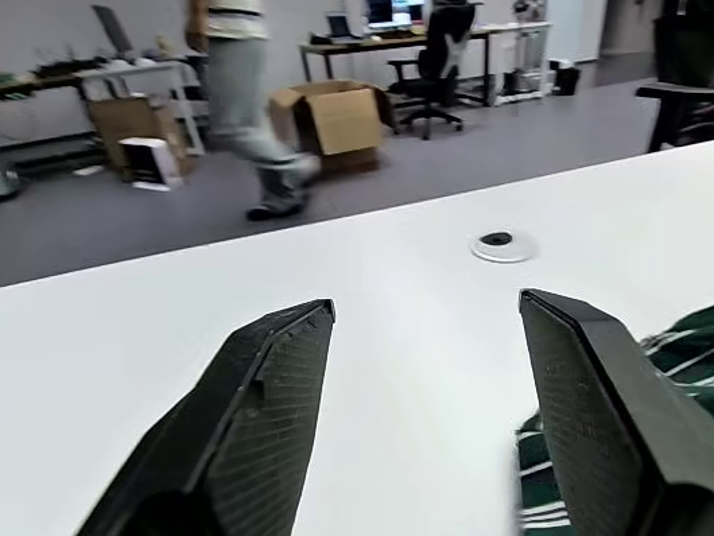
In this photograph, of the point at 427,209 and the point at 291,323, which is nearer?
the point at 291,323

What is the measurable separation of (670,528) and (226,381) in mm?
65

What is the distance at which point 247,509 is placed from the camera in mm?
60

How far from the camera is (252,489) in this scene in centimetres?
6.1

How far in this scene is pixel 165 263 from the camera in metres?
0.435

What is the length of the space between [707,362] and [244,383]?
0.260m

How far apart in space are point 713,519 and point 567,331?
0.032m

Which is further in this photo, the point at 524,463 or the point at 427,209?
the point at 427,209

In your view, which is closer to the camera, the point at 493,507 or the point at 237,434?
the point at 237,434

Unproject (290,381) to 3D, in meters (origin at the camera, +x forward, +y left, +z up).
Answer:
(0.076, 0.012, -0.021)

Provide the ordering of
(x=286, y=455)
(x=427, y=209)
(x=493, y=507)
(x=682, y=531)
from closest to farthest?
(x=682, y=531) < (x=286, y=455) < (x=493, y=507) < (x=427, y=209)

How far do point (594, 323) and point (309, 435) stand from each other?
0.060 metres

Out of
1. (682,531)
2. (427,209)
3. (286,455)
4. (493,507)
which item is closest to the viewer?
(682,531)

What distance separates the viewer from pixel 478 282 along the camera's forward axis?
1.156 ft

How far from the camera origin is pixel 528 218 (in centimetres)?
44.2

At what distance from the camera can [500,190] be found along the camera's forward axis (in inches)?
19.95

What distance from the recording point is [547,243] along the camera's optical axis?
1.301 ft

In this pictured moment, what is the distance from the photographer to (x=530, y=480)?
0.620ft

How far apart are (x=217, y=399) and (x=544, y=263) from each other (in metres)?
0.363

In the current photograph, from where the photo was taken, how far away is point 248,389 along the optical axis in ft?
0.206

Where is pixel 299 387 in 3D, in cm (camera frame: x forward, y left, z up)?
(8.1, 1.1, -2.4)

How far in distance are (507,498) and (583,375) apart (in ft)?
0.529

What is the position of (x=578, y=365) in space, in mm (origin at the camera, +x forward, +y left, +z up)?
(63, -36, -16)
